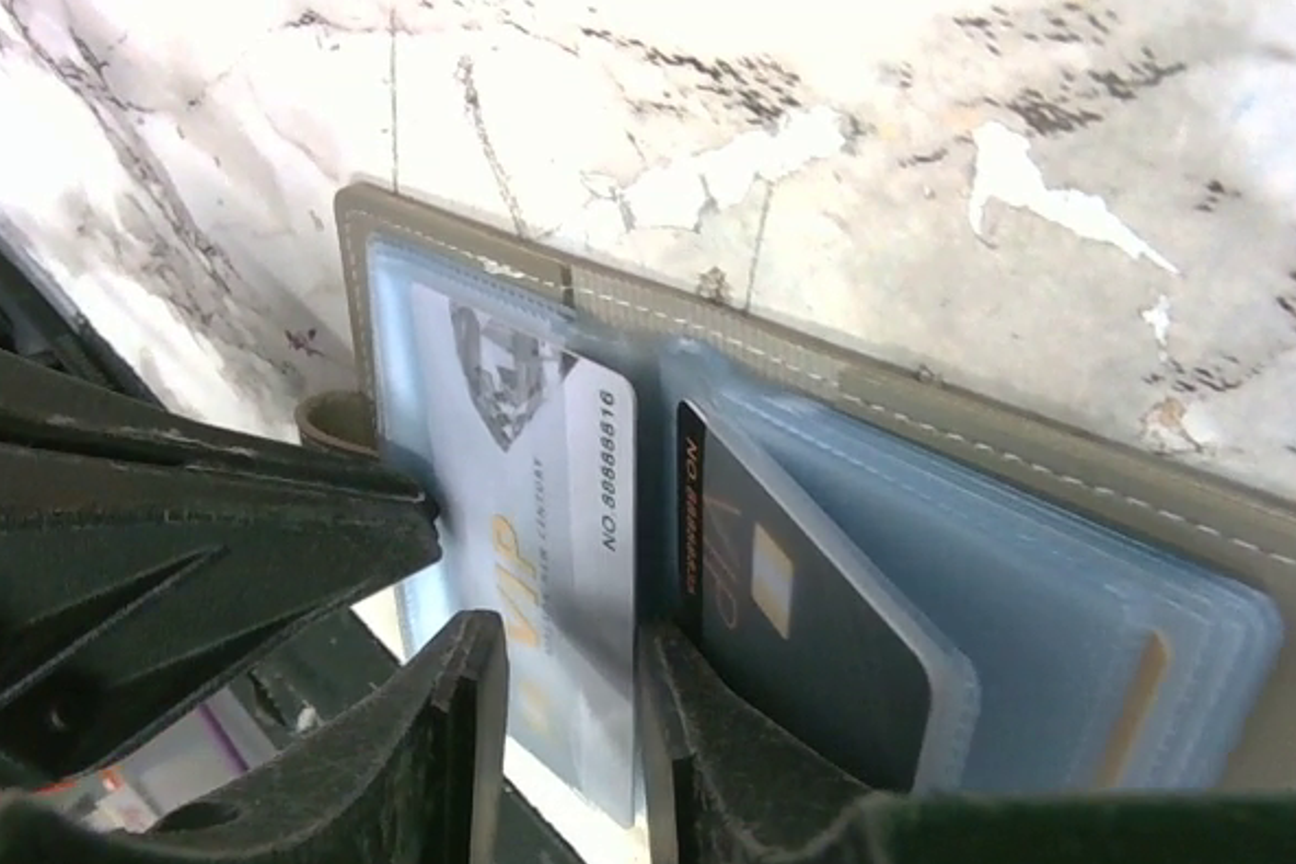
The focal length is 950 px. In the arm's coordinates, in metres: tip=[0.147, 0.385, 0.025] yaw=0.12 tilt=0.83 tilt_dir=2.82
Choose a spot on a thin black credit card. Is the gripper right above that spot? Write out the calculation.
Thin black credit card: at (793, 633)
Where the gripper would land: (597, 615)
Gap right in the image ≈ 0.040 m
Gap up in the image ≈ 0.022 m
Image right, in the arm's axes = (cos(yaw), sin(yaw)) = (cos(0.12), sin(0.12)) = (0.993, 0.120)
Image up, in the arm's axes = (-sin(yaw), cos(yaw)) = (-0.120, 0.993)
Move = gap right × image right + gap up × image up = 0.040 × (0.993, 0.120) + 0.022 × (-0.120, 0.993) = (0.037, 0.027) m
Goal = tip + move = (0.147, 0.385) + (0.037, 0.027) = (0.184, 0.412) m
Length of the move = √(0.037² + 0.027²) = 0.046 m
Lined up (within 0.02 m)? 0.046 ≥ 0.02, so no
